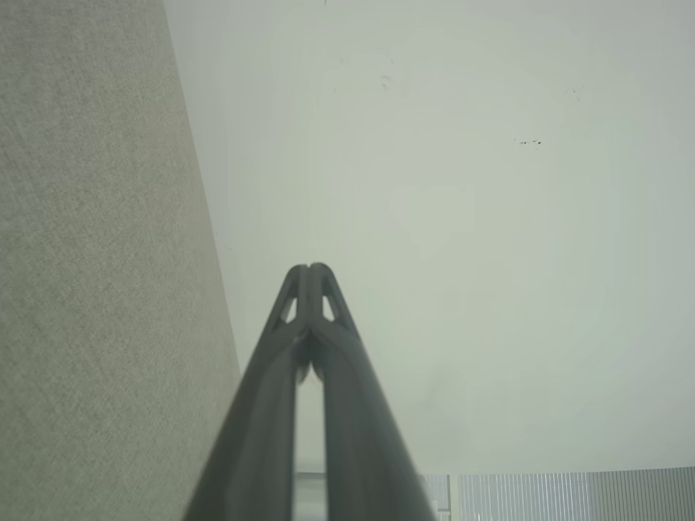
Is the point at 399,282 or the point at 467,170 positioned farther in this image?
the point at 399,282

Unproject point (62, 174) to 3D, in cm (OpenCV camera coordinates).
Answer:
(-14.7, -4.5, 17.0)

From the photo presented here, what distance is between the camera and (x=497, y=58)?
1.608 ft

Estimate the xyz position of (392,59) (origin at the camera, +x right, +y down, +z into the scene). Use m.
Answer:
(0.064, -0.289, 0.498)

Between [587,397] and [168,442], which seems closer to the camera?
[168,442]

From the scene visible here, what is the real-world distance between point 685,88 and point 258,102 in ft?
2.043

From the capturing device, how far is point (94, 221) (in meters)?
0.195

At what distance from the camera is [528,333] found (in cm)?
74.9

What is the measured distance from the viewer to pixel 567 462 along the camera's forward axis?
0.934 metres

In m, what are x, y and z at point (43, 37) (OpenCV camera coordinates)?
(-0.148, -0.109, 0.153)

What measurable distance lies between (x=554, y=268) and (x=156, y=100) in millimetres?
682

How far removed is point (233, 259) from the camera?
0.705 m

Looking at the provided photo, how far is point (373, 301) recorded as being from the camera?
0.719m

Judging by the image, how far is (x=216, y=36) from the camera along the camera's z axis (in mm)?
475

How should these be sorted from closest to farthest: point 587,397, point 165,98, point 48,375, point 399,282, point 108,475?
point 48,375 < point 108,475 < point 165,98 < point 399,282 < point 587,397

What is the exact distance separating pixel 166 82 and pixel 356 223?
413mm

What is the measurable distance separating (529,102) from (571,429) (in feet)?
2.608

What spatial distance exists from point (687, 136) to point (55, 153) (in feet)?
2.520

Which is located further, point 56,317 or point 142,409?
point 142,409

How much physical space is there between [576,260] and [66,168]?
742mm

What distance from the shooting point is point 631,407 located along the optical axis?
2.758 feet

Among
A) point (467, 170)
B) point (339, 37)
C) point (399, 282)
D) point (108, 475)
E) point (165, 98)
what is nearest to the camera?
point (108, 475)

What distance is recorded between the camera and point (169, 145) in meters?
0.284
